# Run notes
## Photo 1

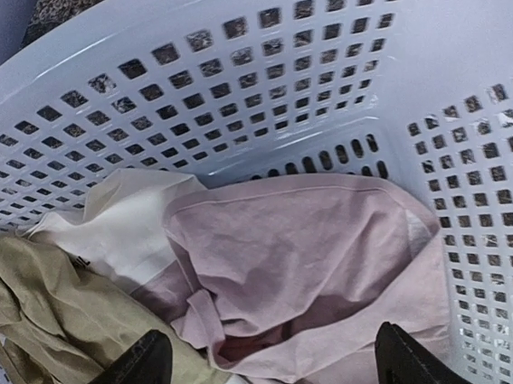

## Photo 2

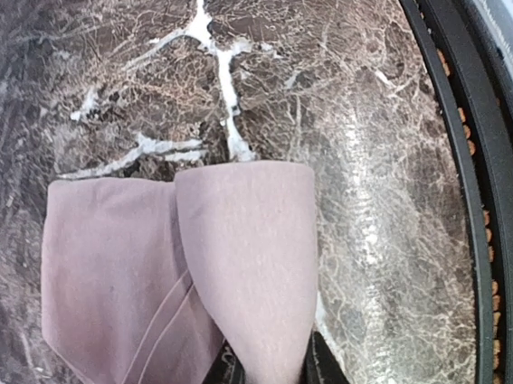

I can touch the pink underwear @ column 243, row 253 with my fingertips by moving 0.9 centimetres left, 3.6 centimetres up and 0.5 centimetres forward.
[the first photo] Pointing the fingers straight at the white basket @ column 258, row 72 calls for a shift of 0.6 centimetres left and 8.0 centimetres up.
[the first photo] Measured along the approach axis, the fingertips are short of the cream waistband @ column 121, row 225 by 6.0 centimetres.
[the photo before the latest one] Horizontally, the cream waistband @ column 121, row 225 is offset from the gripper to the left.
